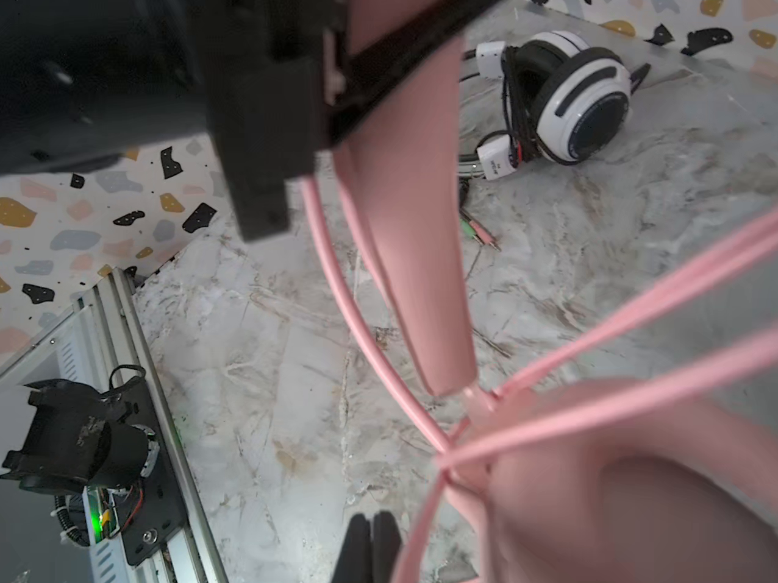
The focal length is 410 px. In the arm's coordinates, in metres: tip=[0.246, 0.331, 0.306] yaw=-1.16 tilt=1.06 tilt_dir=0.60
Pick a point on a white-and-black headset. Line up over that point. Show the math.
White-and-black headset: pixel (570, 86)
Going straight down, the gripper lands at: (487, 564)
Error right in the image ≈ 0.144 m
Error up in the image ≈ 0.357 m
Image right, in the arm's axes = (cos(yaw), sin(yaw)) = (cos(-1.16), sin(-1.16)) = (0.399, -0.917)
Image up, in the arm's axes = (-sin(yaw), cos(yaw)) = (0.917, 0.399)
Move = error right × image right + error up × image up = 0.144 × (0.399, -0.917) + 0.357 × (0.917, 0.399) = (0.385, 0.010) m
Target = tip + move = (0.246, 0.331) + (0.385, 0.010) = (0.631, 0.341) m
Length of the move = √(0.385² + 0.010²) = 0.385 m
Lined up already (within 0.02 m)? 0.385 ≥ 0.02, so no
